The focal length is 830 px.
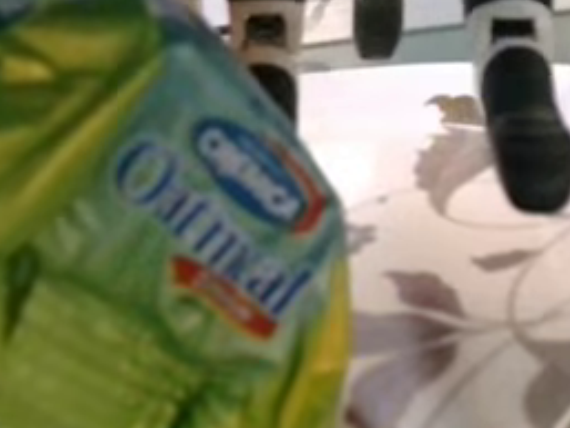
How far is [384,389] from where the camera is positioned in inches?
4.08

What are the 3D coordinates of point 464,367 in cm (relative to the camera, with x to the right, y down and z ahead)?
(2.3, 2.0, 10.5)

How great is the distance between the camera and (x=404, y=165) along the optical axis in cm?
20.2

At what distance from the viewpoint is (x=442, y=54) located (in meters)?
0.435

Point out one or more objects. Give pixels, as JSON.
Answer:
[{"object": "biscuit packet", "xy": [107, 222]}]

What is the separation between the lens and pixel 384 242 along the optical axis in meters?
0.154

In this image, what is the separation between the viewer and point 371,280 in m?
0.139

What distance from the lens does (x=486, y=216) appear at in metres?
0.156

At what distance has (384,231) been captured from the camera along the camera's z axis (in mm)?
160

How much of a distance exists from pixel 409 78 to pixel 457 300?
147 mm

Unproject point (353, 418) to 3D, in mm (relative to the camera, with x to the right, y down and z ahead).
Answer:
(8, 25, 99)

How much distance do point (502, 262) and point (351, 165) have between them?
8.2cm

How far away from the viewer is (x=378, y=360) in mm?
111
